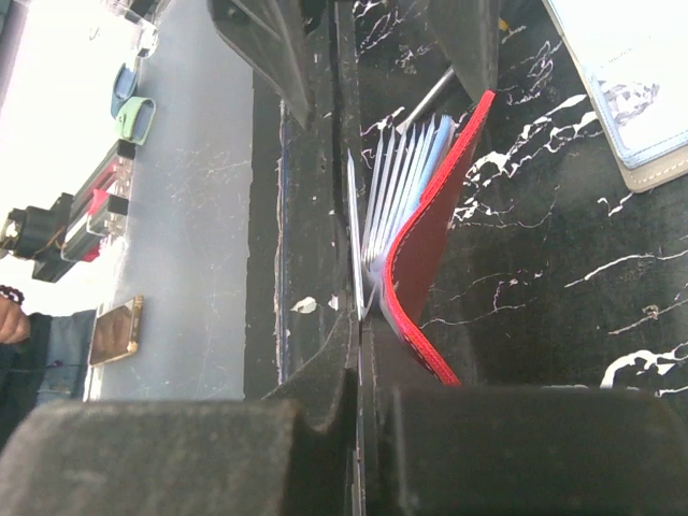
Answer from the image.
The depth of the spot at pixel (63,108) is 2.22 meters.
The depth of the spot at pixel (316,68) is 0.44 meters.
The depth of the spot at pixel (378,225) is 0.14 meters.
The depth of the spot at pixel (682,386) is 0.17 meters.
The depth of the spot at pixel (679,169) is 0.19 meters.
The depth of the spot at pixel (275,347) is 0.38 meters.
